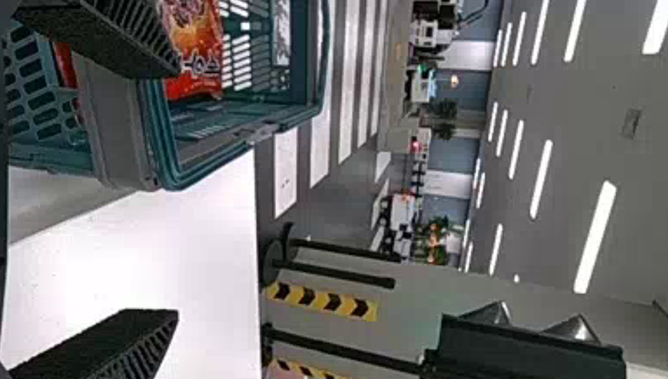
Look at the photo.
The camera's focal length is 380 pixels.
Q1. Range to the orange bag at (190, 48)? Roughly is fine.
A1. It's roughly 15 inches from the lens.

Q2. Kindly provide the distance between the orange bag at (190, 48) and the basket at (121, 130). Roughly is fine.
A2. Looks like 9 inches.

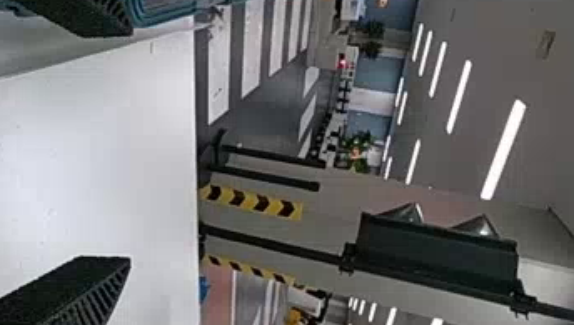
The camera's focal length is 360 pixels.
Q3. Range to the point at (334, 212)? Roughly is fine.
A3. It's roughly 109 inches from the lens.

Q4. Kindly provide the distance between the point at (366, 237) and the point at (529, 240). Roughly is fine.
A4. Looks like 59 inches.

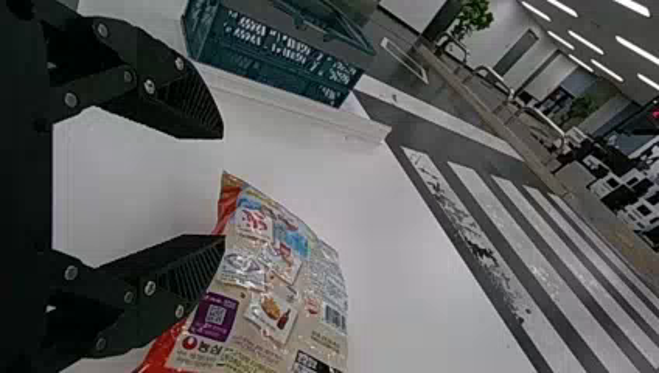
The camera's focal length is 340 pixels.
Q5. Range to the bag at (272, 288)? Roughly is fine.
A5. It's roughly 11 inches from the lens.

Q6. Kindly provide the distance between the point at (320, 22) and the bag at (272, 288). Roughly is fine.
A6. Looks like 27 inches.

